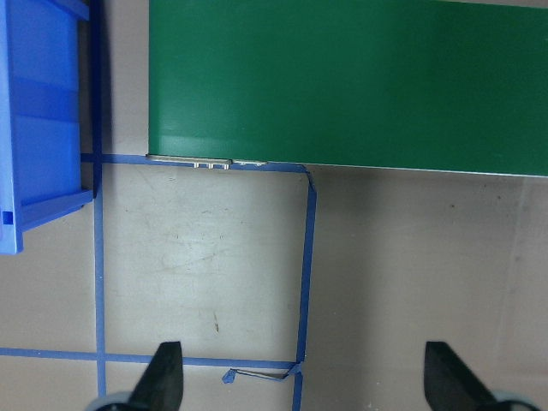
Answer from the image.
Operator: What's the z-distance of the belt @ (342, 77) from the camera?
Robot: 14.3 in.
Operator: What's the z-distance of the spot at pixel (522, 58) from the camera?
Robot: 14.3 in.
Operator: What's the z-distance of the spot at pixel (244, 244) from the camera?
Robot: 18.0 in.
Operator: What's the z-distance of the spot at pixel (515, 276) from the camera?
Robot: 18.4 in.
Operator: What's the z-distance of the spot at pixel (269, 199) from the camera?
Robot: 17.7 in.
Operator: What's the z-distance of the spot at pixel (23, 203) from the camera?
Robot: 13.1 in.
